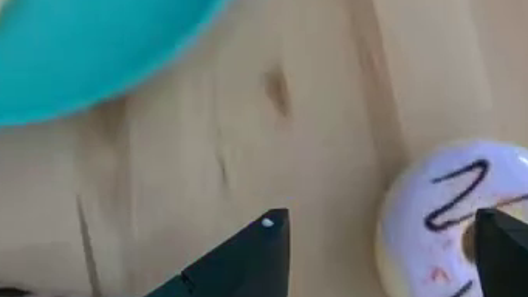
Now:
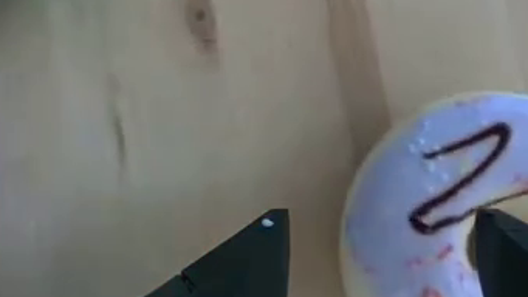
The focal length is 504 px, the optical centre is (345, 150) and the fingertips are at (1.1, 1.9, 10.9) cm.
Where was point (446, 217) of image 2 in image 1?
[448, 220]
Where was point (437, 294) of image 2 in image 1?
[443, 271]
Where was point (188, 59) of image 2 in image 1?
[273, 120]
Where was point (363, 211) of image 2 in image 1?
[392, 217]
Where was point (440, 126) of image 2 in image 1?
[442, 161]
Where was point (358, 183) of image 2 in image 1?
[388, 199]
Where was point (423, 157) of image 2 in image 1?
[431, 181]
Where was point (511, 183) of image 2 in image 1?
[490, 198]
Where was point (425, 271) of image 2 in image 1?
[434, 256]
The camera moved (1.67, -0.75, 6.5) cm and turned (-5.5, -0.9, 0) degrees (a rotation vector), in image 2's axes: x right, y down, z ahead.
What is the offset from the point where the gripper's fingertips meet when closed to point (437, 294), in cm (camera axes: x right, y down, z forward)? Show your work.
Same point in image 1: (443, 271)
Lens distortion: small
Without the rotation = (443, 271) rotated by (5.5, 0.9, 0) degrees = (449, 221)
Disparity in y = 221 - 294 = -73 px
Pixels from centre = 221 - 150 = 71 px
Depth = (focal length * move down - pixels from centre * move ahead) / disparity = (504 * (-0.75) - 71 * 6.5) / (-73) = (-378 - 461.5) / (-73) = -839.5 / (-73) = 11.5 cm
Right of the camera = (x - centre x) * depth / focal length = (437 - 345) * 11.5 / 504 = 2.1 cm
Down from the camera = (y - centre y) * depth / focal length = (294 - 150) * 11.5 / 504 = 3.3 cm
From the fingertips = (right, down, depth) - fingertips = (2.1, 3.3, 11.5) - (1.1, 1.9, 10.9) = (1.0, 1.4, 0.6) cm
Would closing now pinch that exact spot? maybe
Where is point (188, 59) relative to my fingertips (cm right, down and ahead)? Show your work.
Same point in image 1: (273, 120)
Lens distortion: small
Without the rotation = (273, 120) rotated by (5.5, 0.9, 0) degrees = (280, 71)
Disparity in x = 280 - 188 = 92 px
Pixels from centre = 280 - 345 = -65 px
Depth = (focal length * move right - pixels from centre * move ahead) / disparity = (504 * 1.67 - (-65) * 6.5) / 92 = (841.68 - (-422.5)) / 92 = 1264.18 / 92 = 13.7 cm
Right of the camera = (x - centre x) * depth / focal length = (188 - 345) * 13.7 / 504 = -4.3 cm
Down from the camera = (y - centre y) * depth / focal length = (59 - 150) * 13.7 / 504 = -2.5 cm
From the fingertips = (right, down, depth) - fingertips = (-4.3, -2.5, 13.7) - (1.1, 1.9, 10.9) = (-5.4, -4.4, 2.8) cm
Would closing now pinch that exact spot? no
